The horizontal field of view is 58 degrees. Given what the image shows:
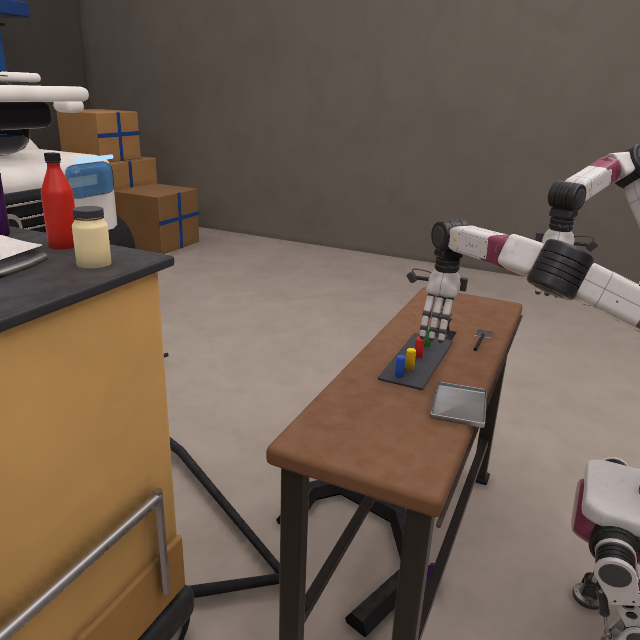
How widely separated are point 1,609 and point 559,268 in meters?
1.20

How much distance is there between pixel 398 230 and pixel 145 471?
460.9cm

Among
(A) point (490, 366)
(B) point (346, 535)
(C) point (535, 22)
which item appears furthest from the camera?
(C) point (535, 22)

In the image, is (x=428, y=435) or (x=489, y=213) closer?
(x=428, y=435)

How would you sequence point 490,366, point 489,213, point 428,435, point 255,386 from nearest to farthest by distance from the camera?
1. point 428,435
2. point 490,366
3. point 255,386
4. point 489,213

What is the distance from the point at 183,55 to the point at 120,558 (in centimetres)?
580.1

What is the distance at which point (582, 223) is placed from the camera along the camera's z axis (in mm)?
4937

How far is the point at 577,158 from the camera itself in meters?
4.79

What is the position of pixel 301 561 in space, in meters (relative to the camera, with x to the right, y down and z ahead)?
(-0.045, 0.592, 1.419)

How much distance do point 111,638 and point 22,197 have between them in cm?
314.0

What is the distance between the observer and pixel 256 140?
5981mm

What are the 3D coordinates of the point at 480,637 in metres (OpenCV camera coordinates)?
(0.491, 0.971, 1.770)

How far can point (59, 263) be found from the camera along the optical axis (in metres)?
1.20

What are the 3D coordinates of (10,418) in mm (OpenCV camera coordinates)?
(-531, 169, 993)

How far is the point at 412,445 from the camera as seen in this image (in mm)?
1307

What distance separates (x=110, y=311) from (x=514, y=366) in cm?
288.6

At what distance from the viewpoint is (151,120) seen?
6.45 meters

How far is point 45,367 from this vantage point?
1.04 metres

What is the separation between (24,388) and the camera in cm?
100.7

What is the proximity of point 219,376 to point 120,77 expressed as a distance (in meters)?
4.67

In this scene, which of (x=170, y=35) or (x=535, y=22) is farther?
(x=170, y=35)

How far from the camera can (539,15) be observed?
15.021 ft
